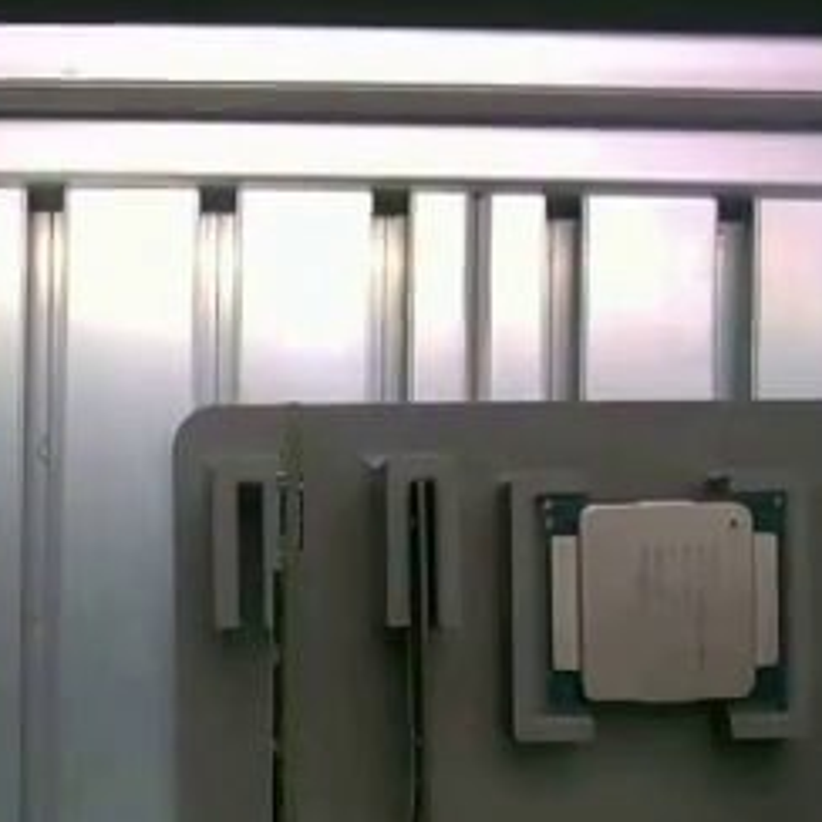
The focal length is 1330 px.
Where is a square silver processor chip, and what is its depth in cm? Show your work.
Position in the image: (668, 564)
Opposite edges: (667, 503), (667, 702)
Span in pixels = 702 - 503 = 199 px
True span: about 4.3 cm
Depth = focal length * true span / span in pixels = 1330 * 4.3 / 199 = 28.7 cm
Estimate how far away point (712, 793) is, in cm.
29.8
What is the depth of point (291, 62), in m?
0.305
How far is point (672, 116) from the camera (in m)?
0.310
